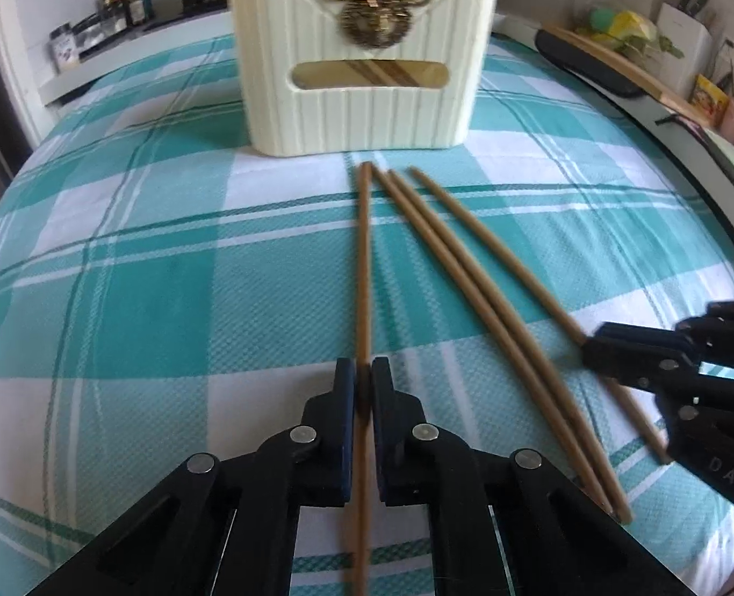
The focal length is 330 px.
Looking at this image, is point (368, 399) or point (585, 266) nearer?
point (368, 399)

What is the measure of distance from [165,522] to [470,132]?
296 mm

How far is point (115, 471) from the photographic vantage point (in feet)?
0.316

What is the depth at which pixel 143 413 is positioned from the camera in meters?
0.113

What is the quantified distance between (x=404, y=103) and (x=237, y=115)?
157 millimetres

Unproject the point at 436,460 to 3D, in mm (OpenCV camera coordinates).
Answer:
(16, 39, 71)

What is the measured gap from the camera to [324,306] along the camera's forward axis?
0.146 metres

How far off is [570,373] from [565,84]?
495mm

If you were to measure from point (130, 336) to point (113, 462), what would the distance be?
6.2cm

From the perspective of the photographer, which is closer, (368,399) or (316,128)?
(368,399)

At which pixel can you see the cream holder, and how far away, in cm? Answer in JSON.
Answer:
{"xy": [361, 63], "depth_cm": 16.0}

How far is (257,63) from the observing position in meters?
0.148

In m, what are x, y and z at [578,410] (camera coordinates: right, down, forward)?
(0.093, 0.050, 0.118)

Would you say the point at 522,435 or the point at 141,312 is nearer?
the point at 522,435

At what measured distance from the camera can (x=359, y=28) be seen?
13.6cm

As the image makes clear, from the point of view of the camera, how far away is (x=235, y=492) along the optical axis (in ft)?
0.213

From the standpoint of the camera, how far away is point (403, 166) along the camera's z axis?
8.13 inches

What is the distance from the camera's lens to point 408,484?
0.069m
